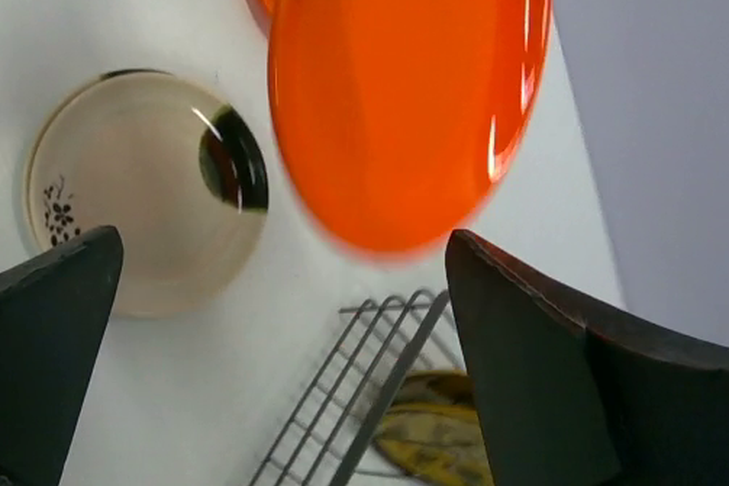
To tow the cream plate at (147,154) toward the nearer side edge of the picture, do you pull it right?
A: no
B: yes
A
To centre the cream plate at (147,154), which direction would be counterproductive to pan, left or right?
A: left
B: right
B
